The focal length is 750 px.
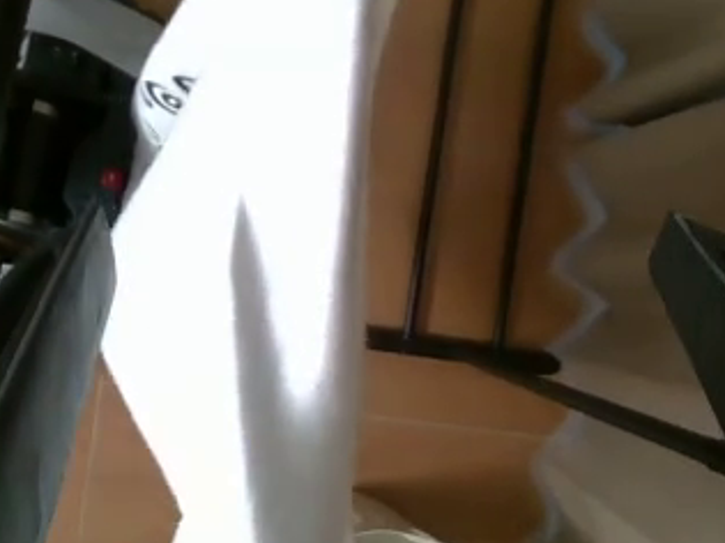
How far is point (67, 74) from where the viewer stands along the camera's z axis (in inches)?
43.52

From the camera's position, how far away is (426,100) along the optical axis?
1277 mm

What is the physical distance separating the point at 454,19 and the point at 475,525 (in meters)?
0.883

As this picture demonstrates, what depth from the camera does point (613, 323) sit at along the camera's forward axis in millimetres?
1247

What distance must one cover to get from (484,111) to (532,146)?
0.106 metres

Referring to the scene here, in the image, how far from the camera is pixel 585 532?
50.81 inches

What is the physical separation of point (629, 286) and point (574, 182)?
21.5 cm

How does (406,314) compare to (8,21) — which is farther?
(406,314)

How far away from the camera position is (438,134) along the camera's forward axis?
127.8 cm

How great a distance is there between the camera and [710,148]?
3.457 feet

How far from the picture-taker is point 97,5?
3.659ft

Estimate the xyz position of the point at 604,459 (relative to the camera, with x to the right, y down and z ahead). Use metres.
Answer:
(0.403, 0.314, 1.256)

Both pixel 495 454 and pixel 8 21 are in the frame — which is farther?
pixel 495 454

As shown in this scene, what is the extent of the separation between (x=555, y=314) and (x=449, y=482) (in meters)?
0.350

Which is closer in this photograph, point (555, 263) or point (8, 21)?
point (8, 21)

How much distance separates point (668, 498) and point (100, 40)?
42.58 inches

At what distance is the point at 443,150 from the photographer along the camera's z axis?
128.7cm

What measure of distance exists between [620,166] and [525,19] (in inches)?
11.95

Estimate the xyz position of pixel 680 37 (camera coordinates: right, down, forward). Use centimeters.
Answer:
(47.3, -34.8, 112.4)

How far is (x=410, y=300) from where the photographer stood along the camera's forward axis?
129.6 cm

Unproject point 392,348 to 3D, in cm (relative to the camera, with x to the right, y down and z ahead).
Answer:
(5.1, 13.3, 129.3)
